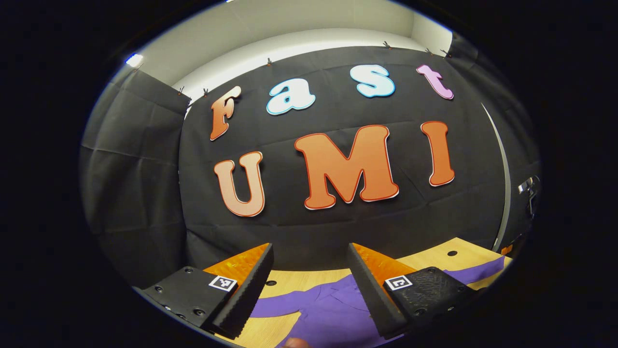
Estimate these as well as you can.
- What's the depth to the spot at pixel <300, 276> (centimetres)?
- 63.6 cm
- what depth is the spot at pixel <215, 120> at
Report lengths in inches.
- 29.6 in
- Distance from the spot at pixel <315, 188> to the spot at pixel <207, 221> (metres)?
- 0.671 m
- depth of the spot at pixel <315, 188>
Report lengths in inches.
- 24.2 in
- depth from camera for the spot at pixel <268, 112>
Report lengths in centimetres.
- 68.0 cm
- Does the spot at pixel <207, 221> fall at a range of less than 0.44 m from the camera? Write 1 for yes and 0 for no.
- 0
